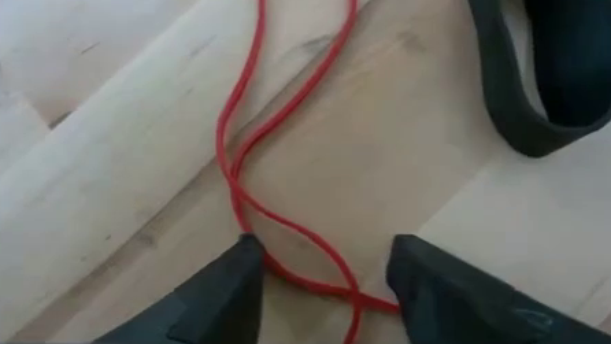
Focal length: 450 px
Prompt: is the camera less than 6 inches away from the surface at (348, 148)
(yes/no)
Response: yes

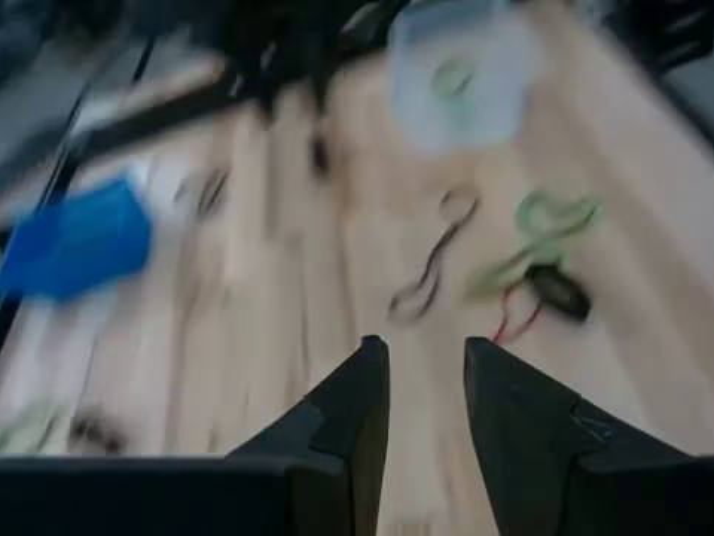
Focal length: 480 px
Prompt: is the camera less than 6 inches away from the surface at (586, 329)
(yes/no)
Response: no

